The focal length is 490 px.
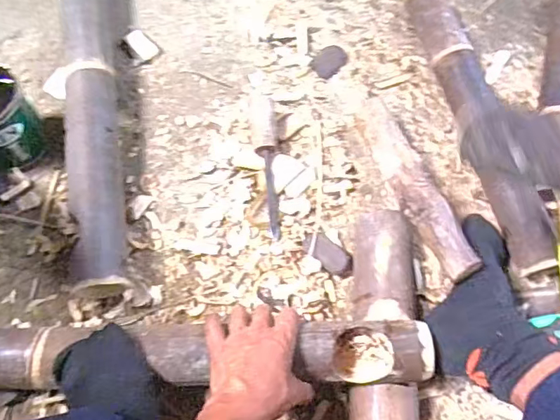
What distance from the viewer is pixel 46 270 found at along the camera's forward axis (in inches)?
25.69

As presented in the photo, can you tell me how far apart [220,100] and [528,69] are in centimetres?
49.8

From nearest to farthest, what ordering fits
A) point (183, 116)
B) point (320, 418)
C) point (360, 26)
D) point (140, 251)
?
point (320, 418)
point (140, 251)
point (183, 116)
point (360, 26)

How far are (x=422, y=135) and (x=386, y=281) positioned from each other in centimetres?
26.7

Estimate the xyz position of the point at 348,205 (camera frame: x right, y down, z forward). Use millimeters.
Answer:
(98, -6, 697)

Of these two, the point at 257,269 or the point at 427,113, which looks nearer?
the point at 257,269

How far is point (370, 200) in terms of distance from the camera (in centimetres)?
70.3

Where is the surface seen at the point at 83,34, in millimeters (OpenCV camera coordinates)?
(-278, -249, 696)

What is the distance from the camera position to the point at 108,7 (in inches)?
29.95

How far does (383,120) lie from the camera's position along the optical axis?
2.237 feet

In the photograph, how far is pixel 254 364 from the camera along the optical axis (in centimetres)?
48.1

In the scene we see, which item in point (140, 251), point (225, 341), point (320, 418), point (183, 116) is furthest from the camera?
point (183, 116)

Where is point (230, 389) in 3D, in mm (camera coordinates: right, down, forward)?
(-46, 168, 459)

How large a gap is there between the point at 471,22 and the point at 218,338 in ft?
2.21

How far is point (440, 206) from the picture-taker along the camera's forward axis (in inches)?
23.57

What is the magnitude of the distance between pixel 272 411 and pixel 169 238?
0.30 metres

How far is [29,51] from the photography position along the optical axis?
2.522ft

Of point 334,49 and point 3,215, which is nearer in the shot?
point 3,215

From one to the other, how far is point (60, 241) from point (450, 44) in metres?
0.64

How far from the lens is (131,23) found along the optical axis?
0.80m

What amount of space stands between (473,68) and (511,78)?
11.8 centimetres

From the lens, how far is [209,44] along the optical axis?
0.79 meters

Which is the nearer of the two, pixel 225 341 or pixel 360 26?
pixel 225 341
